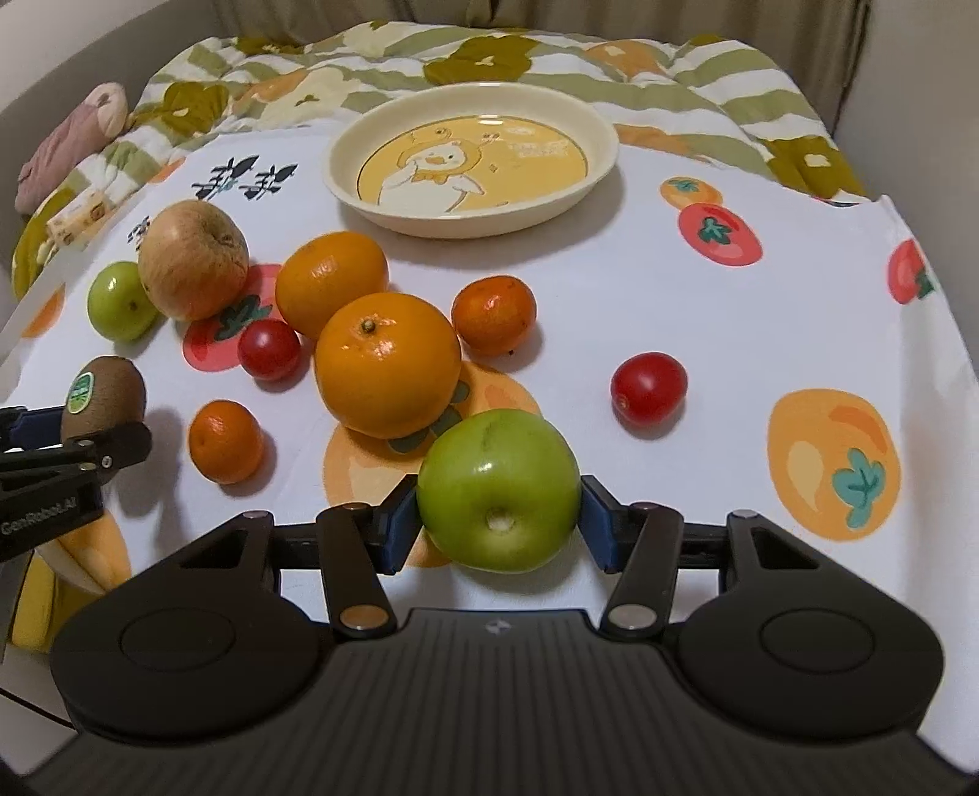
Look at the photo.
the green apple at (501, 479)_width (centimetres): 4.5
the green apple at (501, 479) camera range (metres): 0.112
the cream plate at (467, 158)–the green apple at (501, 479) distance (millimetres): 263
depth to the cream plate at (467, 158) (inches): 11.9
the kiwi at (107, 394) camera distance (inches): 5.8
